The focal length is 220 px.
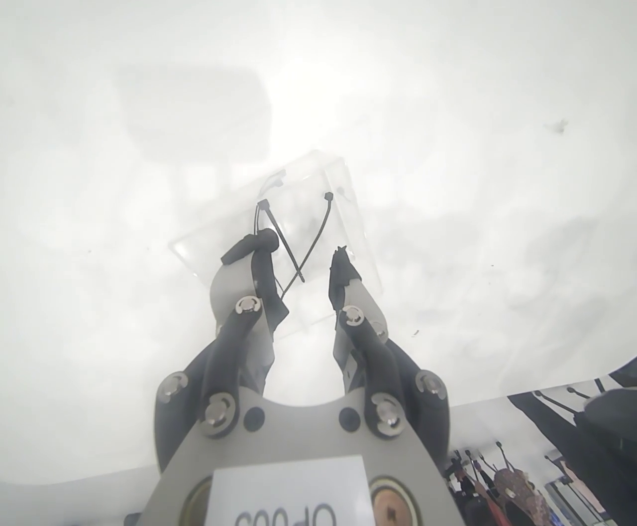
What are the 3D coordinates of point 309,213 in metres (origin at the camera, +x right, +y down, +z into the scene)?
(0.002, -0.034, 0.158)

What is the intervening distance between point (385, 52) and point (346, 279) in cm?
12.4

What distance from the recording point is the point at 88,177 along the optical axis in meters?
0.125

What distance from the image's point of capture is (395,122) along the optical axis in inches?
5.41

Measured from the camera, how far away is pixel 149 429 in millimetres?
266

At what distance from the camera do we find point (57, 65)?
0.101m

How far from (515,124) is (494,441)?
14.254 ft

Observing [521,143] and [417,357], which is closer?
[521,143]

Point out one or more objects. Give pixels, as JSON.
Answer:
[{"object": "clear plastic box", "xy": [344, 173]}, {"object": "crossed black zip ties", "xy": [321, 227]}]

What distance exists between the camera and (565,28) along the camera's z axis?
0.415 feet

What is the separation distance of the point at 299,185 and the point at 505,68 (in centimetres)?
14.0

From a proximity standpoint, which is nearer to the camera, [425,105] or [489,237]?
[425,105]

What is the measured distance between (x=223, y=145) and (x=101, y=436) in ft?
1.162

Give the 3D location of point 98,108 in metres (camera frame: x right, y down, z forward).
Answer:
(-0.104, -0.076, 0.111)

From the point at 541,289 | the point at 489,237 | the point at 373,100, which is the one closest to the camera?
the point at 373,100

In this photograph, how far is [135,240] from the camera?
147 mm

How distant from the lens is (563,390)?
2.346 metres

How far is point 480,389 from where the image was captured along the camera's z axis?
14.52 inches
